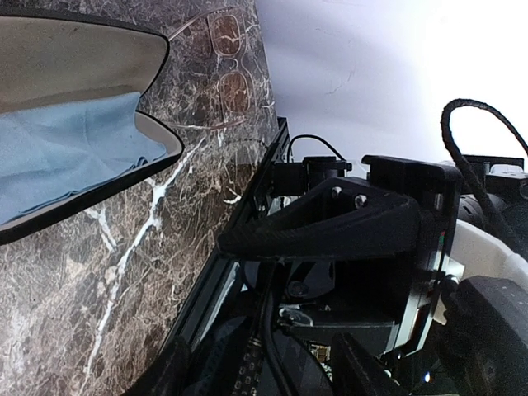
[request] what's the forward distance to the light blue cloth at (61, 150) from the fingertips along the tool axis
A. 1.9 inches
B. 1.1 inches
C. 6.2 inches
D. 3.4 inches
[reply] A
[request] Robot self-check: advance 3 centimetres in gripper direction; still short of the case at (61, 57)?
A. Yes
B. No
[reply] A
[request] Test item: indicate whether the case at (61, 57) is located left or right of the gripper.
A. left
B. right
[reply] A
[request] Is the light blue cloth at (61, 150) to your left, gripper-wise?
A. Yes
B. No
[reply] A
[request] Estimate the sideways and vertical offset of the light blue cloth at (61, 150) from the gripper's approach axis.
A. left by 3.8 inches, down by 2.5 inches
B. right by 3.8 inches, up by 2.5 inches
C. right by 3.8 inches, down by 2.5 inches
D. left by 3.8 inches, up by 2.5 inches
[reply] D
